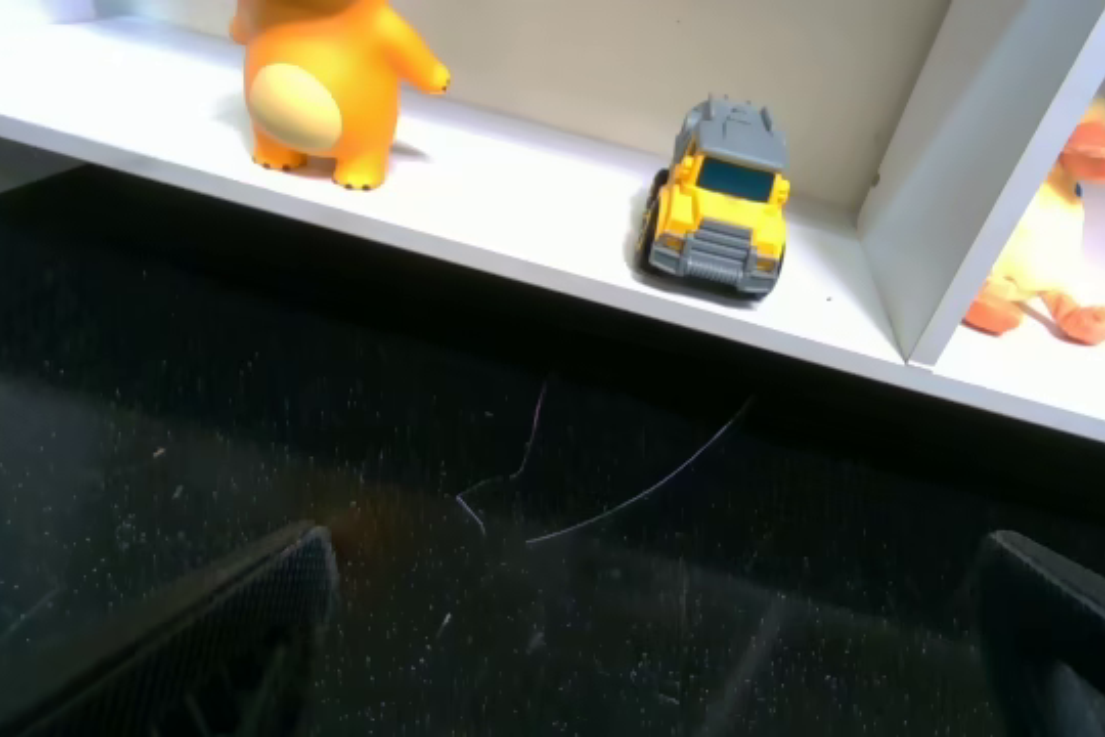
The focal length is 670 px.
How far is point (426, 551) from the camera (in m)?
0.27
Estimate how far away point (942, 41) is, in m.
0.37
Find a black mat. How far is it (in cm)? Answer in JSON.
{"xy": [381, 410], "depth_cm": 33.6}
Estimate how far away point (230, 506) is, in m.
0.27
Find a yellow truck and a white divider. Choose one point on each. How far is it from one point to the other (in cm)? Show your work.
Yellow truck: pixel (719, 195), depth ≈ 28.1 cm
White divider: pixel (995, 166), depth ≈ 26.9 cm
Offset in the image plane ≈ 11.1 cm
Depth offset = 28.1 − 26.9 = 1.2 cm
Distance = √(offset in the image plane² + depth offset²) = √(11.1² + 1.2²) = 11.2 cm
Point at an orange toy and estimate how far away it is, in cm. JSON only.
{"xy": [332, 82], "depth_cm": 28.6}
